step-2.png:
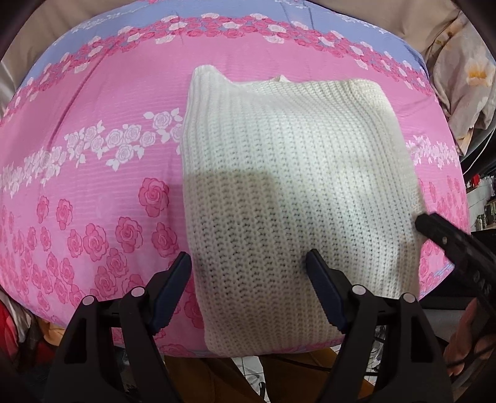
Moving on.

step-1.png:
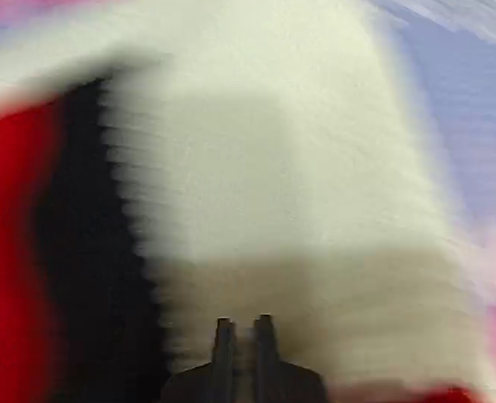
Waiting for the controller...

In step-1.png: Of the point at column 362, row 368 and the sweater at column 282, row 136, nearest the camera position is the point at column 362, row 368.
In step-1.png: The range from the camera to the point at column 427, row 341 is 0.120 m.
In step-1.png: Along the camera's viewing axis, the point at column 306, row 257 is 0.137 m out.
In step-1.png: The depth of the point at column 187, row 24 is 0.187 m.
